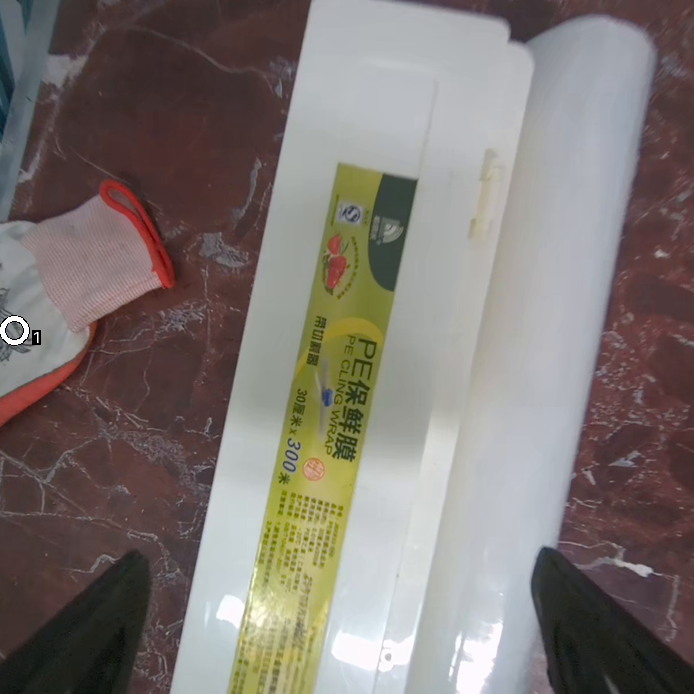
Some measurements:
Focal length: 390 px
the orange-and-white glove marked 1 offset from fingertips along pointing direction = 144mm
